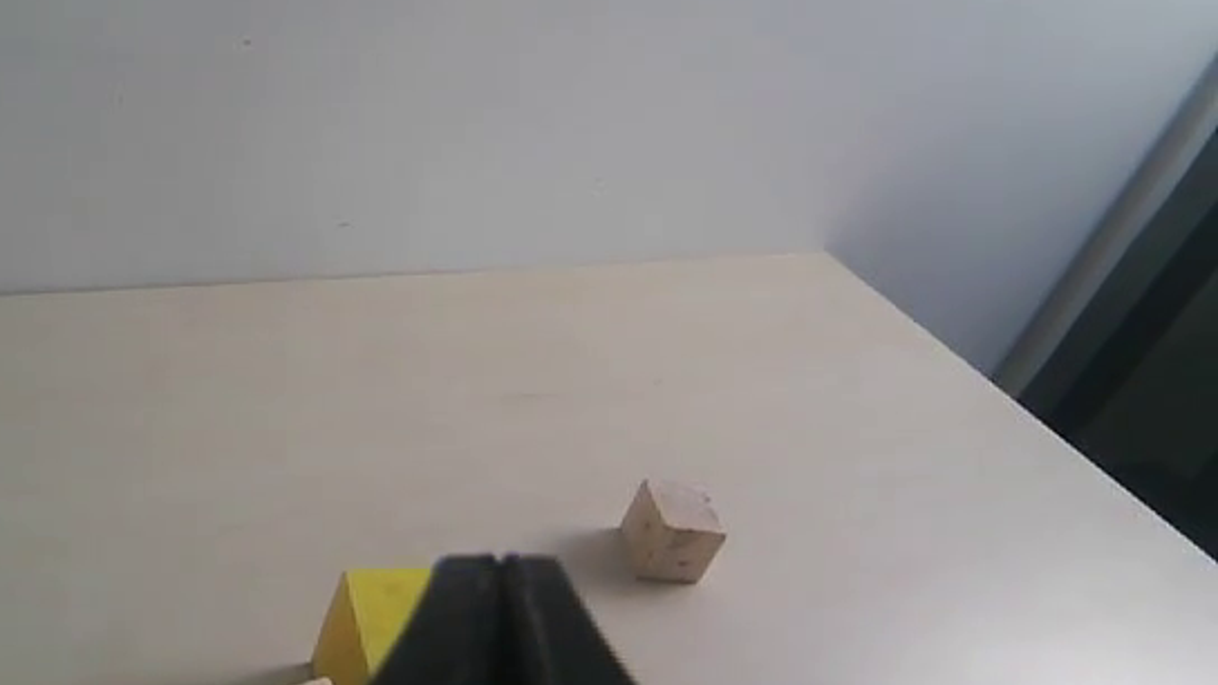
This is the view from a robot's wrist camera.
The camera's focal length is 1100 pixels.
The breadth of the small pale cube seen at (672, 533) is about 58 mm.
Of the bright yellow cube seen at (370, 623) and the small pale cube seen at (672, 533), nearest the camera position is the bright yellow cube.
